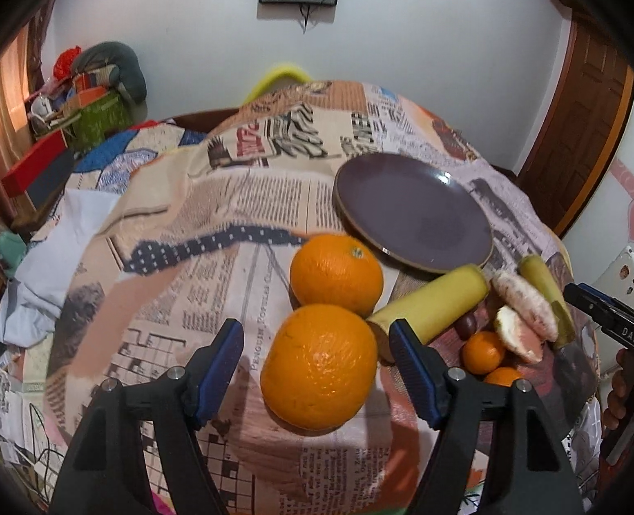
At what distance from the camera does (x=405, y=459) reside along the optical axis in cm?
10.5

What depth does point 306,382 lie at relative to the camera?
9.2cm

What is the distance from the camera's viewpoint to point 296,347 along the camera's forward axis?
3.97 inches

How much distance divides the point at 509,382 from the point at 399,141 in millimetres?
477

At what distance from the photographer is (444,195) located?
0.935ft

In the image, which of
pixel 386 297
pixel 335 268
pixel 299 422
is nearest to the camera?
pixel 299 422

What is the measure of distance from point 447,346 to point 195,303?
18.5 centimetres

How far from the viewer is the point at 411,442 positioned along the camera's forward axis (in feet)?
0.367

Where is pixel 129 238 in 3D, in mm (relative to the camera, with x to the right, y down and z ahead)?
(-197, -20, 210)

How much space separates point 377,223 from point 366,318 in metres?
0.113

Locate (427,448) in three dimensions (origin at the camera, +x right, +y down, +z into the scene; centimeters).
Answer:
(6.7, 11.6, 10.9)

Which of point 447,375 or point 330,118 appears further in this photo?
point 330,118

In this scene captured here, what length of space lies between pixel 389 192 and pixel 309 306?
0.199 metres

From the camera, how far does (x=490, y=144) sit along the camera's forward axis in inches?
62.32

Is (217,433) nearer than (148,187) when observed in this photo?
Yes

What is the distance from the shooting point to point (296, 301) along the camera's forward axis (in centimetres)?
17.2

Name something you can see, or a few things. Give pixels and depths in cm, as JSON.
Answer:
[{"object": "newspaper-print blanket", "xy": [218, 224], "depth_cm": 21.2}]

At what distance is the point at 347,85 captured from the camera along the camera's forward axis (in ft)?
1.826
